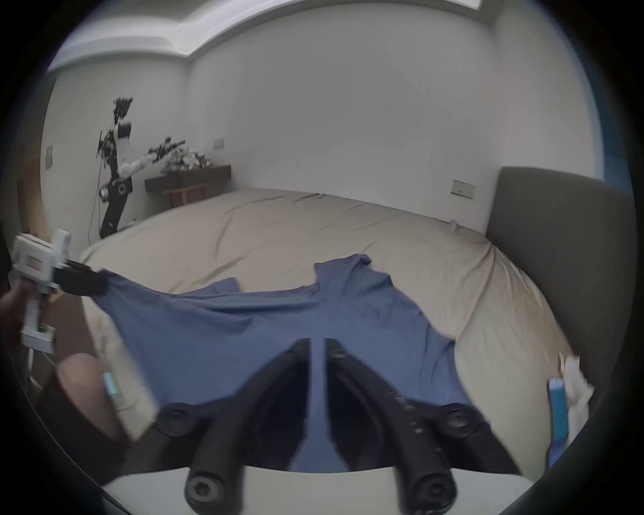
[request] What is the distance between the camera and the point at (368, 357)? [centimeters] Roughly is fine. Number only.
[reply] 27
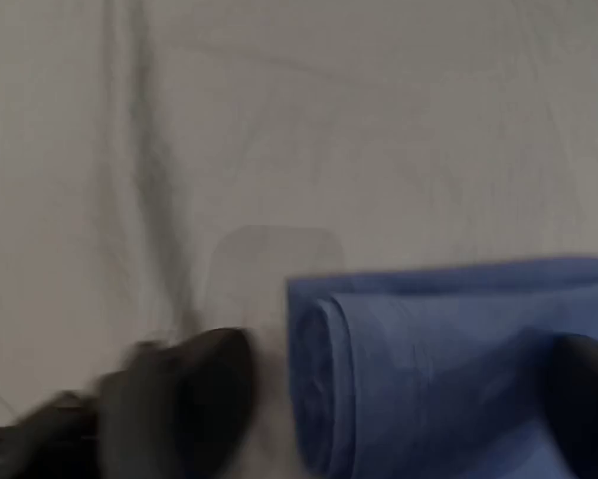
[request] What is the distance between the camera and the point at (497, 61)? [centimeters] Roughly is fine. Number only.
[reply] 18
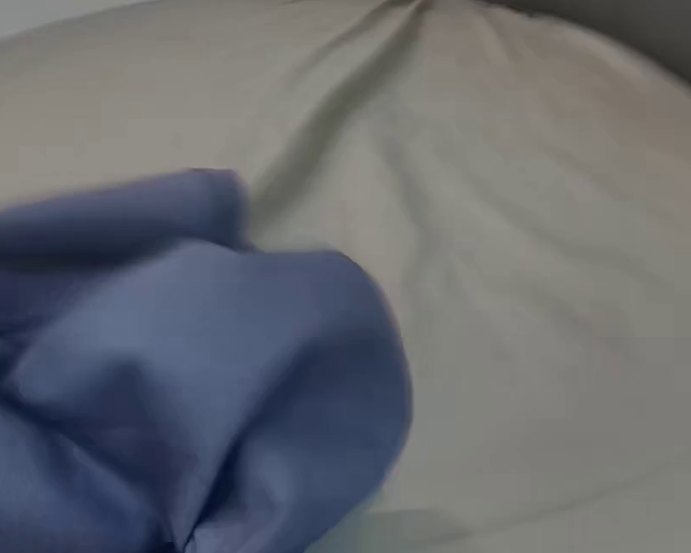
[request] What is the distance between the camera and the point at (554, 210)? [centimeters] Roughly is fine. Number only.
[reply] 24
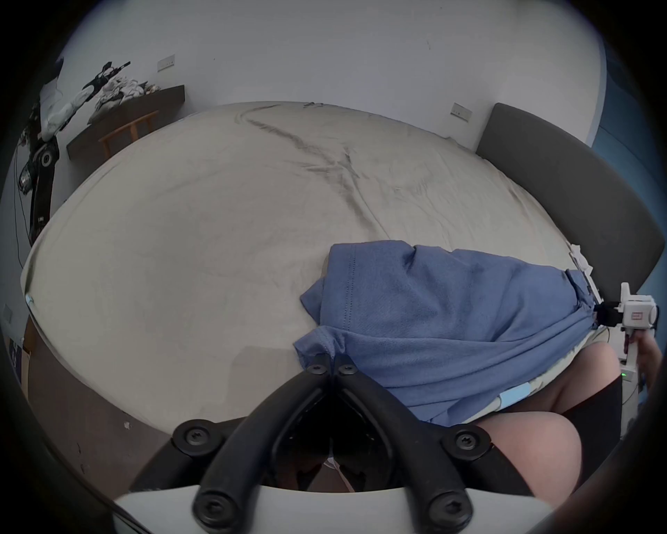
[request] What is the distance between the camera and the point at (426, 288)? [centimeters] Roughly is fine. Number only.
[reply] 16
